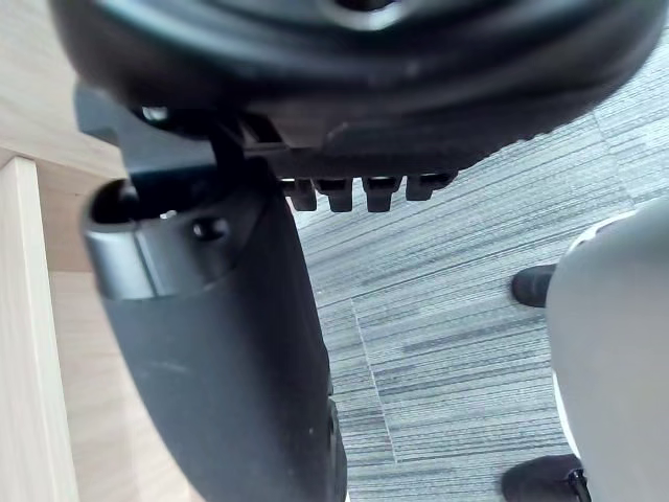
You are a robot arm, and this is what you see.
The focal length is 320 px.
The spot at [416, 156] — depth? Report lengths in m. I'd estimate 0.072m.
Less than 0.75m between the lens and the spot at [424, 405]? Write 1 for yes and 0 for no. 1
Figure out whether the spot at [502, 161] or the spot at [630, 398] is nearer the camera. The spot at [630, 398], it seems.
